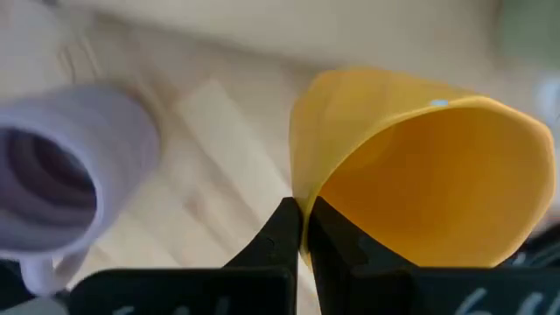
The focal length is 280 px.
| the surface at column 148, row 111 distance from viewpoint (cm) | 23.5 |
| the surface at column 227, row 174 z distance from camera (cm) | 26.5 |
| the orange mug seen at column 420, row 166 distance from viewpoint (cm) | 15.6 |
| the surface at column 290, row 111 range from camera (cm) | 25.2 |
